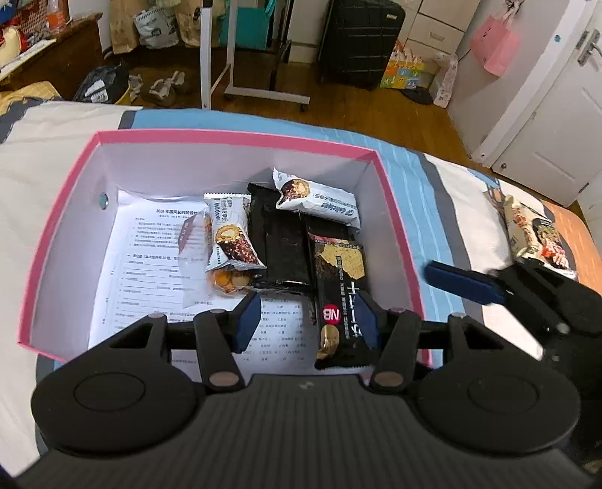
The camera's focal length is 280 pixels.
Question: From where the camera stands, is the surface at x=247, y=94 or the surface at x=122, y=125 closer?
Answer: The surface at x=122, y=125

Question: How far does the blue-striped bedspread at x=406, y=169 sit from the surface at x=247, y=94?
Answer: 92.2cm

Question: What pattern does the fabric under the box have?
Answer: Wide stripes

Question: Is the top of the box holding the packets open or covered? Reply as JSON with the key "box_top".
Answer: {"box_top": "open"}

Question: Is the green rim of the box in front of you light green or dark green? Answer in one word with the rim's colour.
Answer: Pink

Question: Say the depth of the blue-striped bedspread at x=406, y=169.
Answer: 40.7cm

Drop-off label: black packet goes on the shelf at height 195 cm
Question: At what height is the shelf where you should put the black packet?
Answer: The black packet should go on the shelf at a height of 195 cm.

Question: Depth to the surface at x=423, y=102, please.
Answer: 140.1cm

